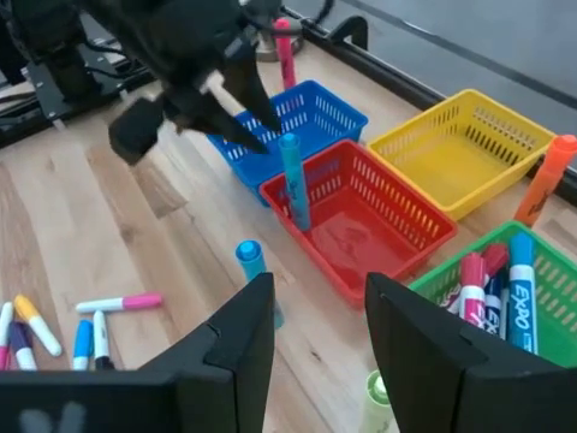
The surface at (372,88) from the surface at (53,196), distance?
45.3 cm
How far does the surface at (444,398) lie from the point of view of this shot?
6.5 cm
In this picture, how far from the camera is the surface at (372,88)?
55.5 cm
